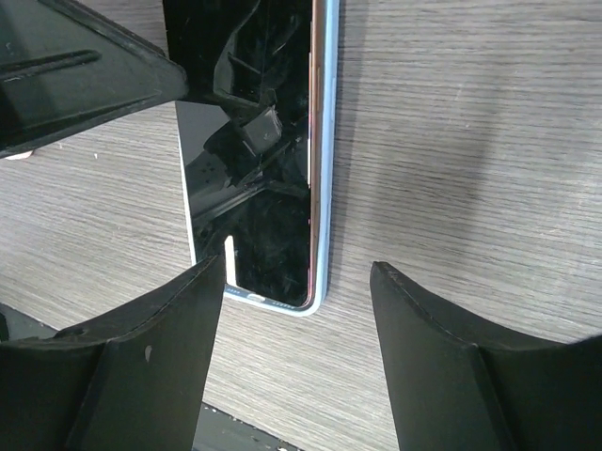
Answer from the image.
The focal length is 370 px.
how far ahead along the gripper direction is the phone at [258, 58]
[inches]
2.7 in
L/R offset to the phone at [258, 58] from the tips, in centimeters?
1.6 cm to the left
